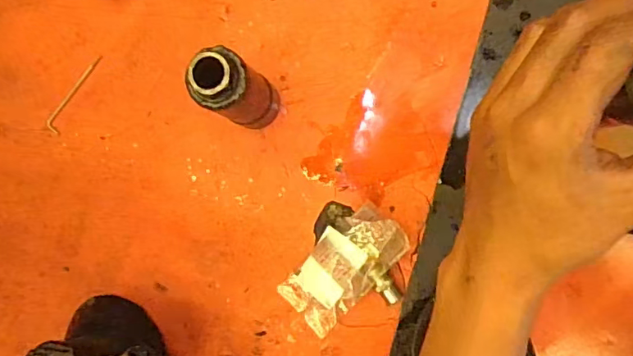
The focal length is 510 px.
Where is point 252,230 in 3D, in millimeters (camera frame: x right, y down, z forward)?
(-69, 55, 539)

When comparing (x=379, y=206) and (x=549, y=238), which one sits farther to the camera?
(x=379, y=206)

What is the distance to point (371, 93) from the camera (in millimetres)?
523

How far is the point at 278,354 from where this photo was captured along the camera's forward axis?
52.8 cm

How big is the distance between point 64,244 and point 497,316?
495 millimetres

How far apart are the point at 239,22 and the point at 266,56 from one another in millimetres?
48

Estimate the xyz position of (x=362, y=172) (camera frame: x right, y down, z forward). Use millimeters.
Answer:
(48, -5, 522)

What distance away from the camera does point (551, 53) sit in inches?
8.39

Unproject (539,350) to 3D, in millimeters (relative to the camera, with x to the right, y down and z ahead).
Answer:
(224, 173, 509)

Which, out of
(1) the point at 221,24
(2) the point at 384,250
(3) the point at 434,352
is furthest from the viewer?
(1) the point at 221,24

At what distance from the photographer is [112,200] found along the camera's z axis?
0.57 meters

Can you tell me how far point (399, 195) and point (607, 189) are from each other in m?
0.31

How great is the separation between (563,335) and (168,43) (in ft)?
1.67

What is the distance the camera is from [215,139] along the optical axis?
54.2 cm

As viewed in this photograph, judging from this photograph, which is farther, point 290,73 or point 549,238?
point 290,73

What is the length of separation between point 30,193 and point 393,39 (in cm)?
43.9

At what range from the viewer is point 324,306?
1.673 ft

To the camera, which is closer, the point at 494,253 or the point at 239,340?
the point at 494,253

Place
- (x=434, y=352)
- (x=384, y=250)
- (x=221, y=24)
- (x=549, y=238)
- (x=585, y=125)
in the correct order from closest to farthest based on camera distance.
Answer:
1. (x=585, y=125)
2. (x=549, y=238)
3. (x=434, y=352)
4. (x=384, y=250)
5. (x=221, y=24)

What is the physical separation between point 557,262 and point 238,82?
268mm

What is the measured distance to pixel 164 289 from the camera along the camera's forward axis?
1.798ft

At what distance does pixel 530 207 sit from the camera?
21.7 cm

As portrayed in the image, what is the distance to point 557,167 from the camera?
7.97 inches
